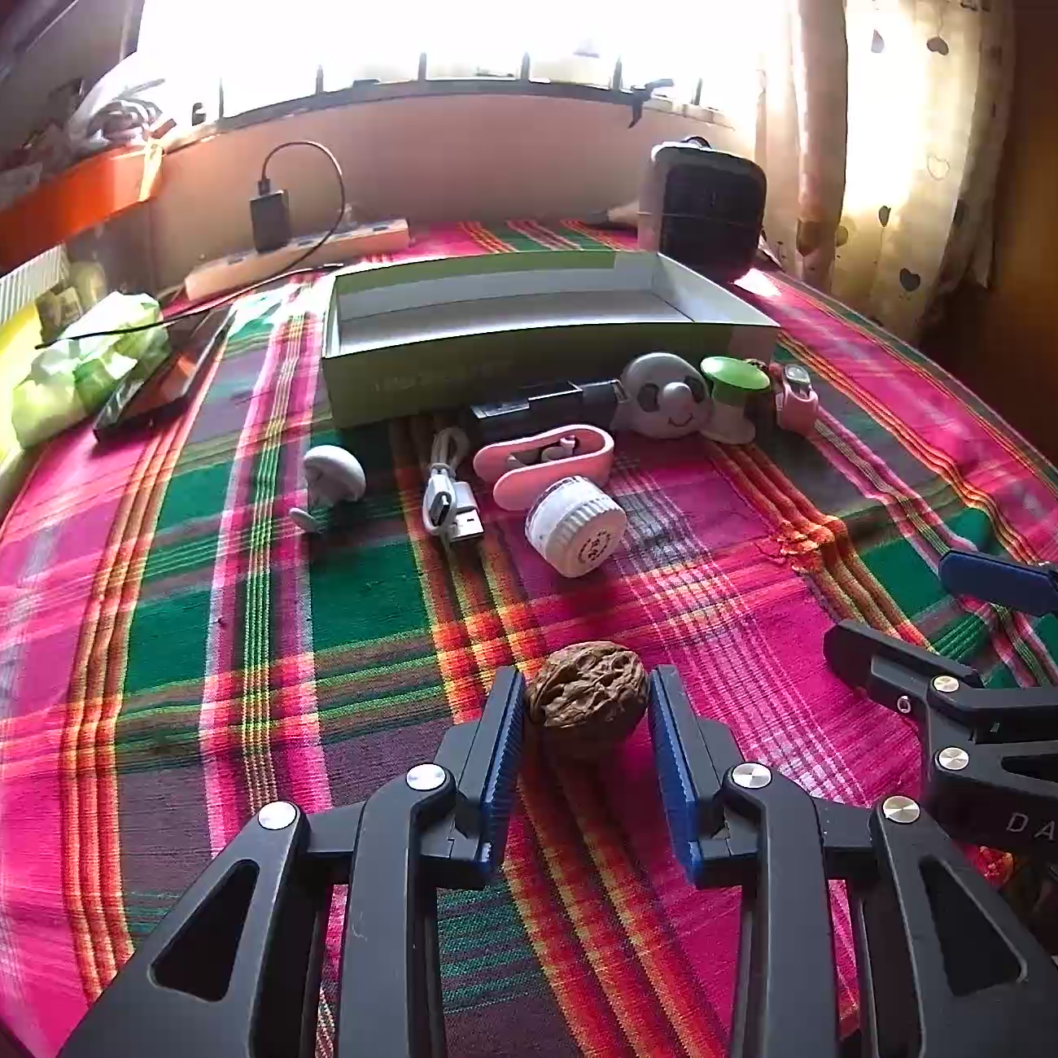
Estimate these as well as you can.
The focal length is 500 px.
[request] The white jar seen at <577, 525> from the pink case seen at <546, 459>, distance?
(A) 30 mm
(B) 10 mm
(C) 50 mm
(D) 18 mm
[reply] C
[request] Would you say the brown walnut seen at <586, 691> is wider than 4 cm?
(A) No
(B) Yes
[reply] A
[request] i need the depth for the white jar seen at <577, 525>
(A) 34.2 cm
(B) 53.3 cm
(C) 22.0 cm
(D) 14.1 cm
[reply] D
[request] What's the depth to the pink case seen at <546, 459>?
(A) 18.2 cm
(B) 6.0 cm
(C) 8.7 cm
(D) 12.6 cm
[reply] A
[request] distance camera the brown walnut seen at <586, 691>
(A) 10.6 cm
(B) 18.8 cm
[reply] A
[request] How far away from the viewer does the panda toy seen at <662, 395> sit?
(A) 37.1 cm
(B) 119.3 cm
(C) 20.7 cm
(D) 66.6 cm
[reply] C
